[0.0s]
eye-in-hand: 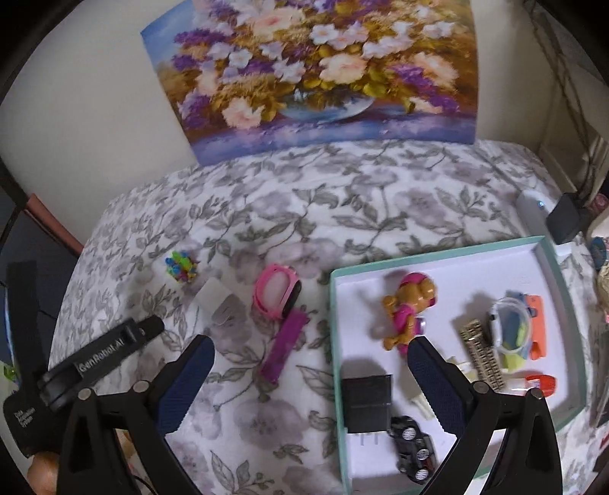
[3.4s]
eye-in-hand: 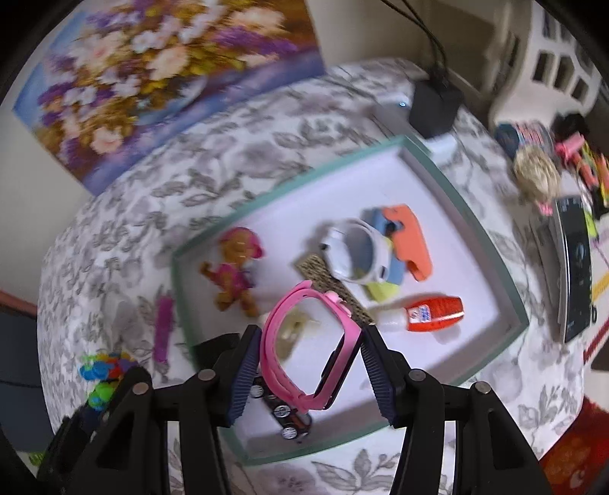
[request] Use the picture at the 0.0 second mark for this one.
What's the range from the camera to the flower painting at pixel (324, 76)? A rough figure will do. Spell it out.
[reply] two hundred ninety-two millimetres
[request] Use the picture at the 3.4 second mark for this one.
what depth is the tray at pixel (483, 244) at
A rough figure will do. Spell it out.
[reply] one hundred seventy-four millimetres
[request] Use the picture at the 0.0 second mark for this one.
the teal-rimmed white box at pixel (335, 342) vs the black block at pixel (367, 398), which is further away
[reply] the teal-rimmed white box
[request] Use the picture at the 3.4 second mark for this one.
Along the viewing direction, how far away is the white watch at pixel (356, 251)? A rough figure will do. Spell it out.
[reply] two hundred millimetres
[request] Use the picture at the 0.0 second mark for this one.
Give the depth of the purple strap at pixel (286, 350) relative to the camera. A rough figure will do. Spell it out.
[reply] two hundred twenty-eight millimetres
